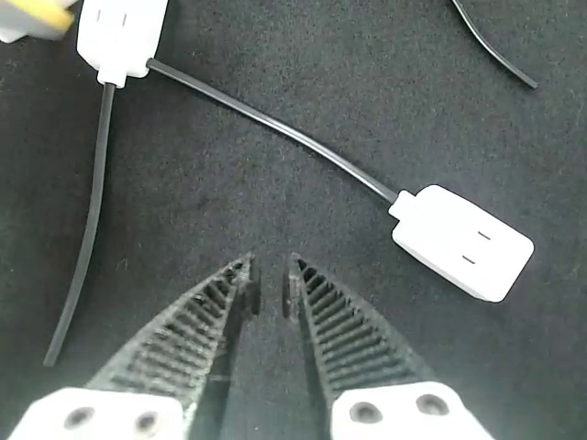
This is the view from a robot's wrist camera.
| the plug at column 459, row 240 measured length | 5.5 cm |
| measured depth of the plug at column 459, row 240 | 16.8 cm |
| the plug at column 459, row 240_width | 3.1 cm |
